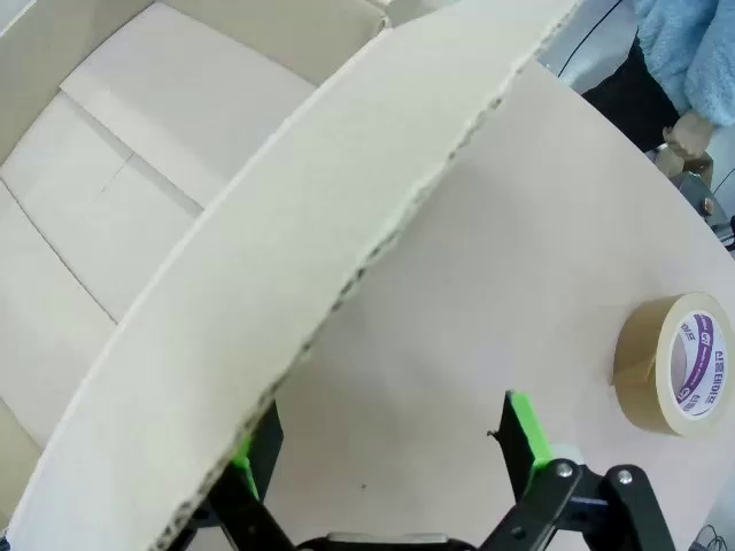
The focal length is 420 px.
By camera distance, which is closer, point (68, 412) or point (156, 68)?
point (68, 412)

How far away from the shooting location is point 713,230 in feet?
2.759

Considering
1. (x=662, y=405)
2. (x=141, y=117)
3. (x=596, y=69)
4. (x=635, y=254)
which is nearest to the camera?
(x=662, y=405)

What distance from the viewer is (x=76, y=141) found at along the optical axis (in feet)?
0.828

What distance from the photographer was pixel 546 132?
0.971ft

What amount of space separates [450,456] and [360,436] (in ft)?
0.202

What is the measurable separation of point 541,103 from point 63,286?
400 mm

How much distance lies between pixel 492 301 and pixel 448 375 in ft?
0.192

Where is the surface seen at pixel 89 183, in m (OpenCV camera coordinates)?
(-0.208, -0.078, 0.249)

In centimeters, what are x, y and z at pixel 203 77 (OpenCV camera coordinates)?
(-12.7, -16.2, 27.0)

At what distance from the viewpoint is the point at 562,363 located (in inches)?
10.54

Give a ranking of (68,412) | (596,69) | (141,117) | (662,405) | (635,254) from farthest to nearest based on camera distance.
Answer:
1. (596,69)
2. (635,254)
3. (141,117)
4. (662,405)
5. (68,412)

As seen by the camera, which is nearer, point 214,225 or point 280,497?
point 214,225

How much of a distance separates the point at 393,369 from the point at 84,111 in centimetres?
31.7

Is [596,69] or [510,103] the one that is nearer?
[510,103]

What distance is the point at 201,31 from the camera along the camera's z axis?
0.276m

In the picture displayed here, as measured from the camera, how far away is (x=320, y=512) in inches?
9.24

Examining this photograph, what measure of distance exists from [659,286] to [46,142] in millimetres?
531

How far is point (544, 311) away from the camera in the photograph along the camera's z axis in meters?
0.272

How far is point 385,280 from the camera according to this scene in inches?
10.36

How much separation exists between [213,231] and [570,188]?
26.6 centimetres

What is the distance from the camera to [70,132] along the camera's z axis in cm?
25.3

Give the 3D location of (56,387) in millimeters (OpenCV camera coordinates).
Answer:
(-220, 71, 223)
